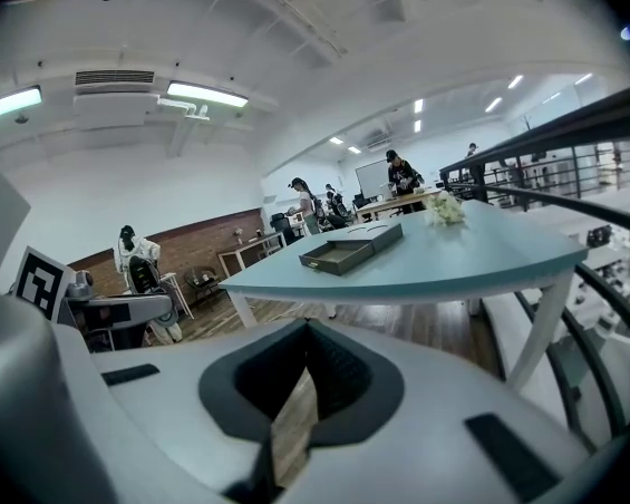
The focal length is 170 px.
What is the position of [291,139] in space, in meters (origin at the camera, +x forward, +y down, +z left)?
(2.914, -2.225, 0.452)

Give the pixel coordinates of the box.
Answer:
[350,249]

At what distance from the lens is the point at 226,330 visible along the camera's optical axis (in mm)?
1624

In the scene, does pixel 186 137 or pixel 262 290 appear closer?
pixel 262 290

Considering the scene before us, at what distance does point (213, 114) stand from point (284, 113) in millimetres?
1401

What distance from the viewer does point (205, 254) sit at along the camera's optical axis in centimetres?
278.9

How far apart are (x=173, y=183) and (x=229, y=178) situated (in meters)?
1.159

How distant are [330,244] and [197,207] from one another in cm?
305.1

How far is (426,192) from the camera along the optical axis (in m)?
1.914

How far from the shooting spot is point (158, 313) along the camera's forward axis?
141mm

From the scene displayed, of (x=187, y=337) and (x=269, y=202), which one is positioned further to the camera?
(x=269, y=202)

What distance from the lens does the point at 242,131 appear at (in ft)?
10.132

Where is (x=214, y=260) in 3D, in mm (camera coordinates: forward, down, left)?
(2911, 182, 1904)

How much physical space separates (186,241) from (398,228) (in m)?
3.231

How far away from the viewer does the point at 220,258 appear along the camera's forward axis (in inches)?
116.42

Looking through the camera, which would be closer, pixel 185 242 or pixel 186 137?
pixel 186 137

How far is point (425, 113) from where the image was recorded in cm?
381.4

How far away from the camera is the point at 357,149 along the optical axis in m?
5.021
